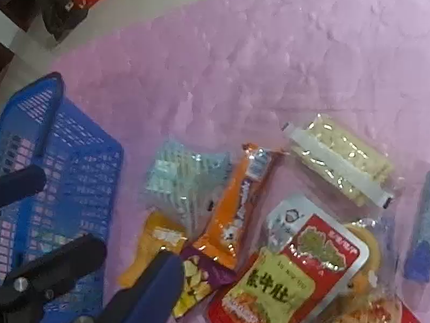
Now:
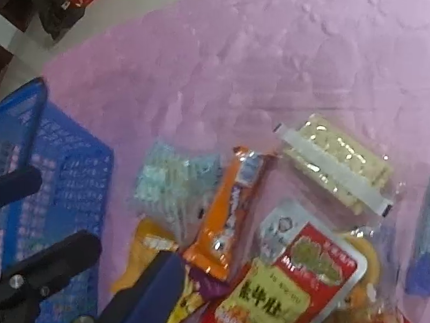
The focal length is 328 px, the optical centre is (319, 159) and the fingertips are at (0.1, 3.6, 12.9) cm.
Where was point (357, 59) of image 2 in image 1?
[361, 64]
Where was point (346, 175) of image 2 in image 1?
[350, 170]
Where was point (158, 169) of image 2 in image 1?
[170, 163]
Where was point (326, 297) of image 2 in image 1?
[330, 283]
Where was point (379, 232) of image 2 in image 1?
[380, 223]
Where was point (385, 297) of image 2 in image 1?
[385, 283]
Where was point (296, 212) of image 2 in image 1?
[303, 205]
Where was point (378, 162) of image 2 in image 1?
[379, 159]
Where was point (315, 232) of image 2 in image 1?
[320, 222]
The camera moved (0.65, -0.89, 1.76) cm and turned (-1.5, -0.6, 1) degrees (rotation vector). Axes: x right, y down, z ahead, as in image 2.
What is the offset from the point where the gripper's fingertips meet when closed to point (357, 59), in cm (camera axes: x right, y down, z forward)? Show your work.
In image 1: (361, 64)
Lens distortion: small
Corrected for the turn = (361, 64) rotated by (1.5, 0.6, -1) degrees = (363, 54)
Disparity in x = 363 - 357 = 6 px, too small to triangulate
Depth ~ 26.9 cm
Right of the camera ~ 3.2 cm
Down from the camera ~ -8.6 cm
Offset = (right, down, depth) - fingertips = (3.2, -8.6, 26.9) - (0.1, 3.6, 12.9) = (3.1, -12.2, 14.0) cm
Between the fingers? no
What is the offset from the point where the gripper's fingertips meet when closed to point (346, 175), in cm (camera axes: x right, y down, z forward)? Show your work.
In image 1: (350, 170)
Lens distortion: small
Corrected for the turn = (350, 170) rotated by (1.5, 0.6, -1) degrees = (354, 161)
Disparity in y = 161 - 175 = -14 px
Pixels from centre = 161 - 159 = 2 px
Depth = (focal length * move down - pixels from centre * move ahead) / disparity = (328 * (-0.89) - 2 * 1.76) / (-14) = (-291.92 - 3.52) / (-14) = -295.44 / (-14) = 21.1 cm
Right of the camera = (x - centre x) * depth / focal length = (346 - 319) * 21.1 / 328 = 1.7 cm
Down from the camera = (y - centre y) * depth / focal length = (175 - 159) * 21.1 / 328 = 1.0 cm
Offset = (right, down, depth) - fingertips = (1.7, 1.0, 21.1) - (0.1, 3.6, 12.9) = (1.6, -2.6, 8.2) cm
Between the fingers? no
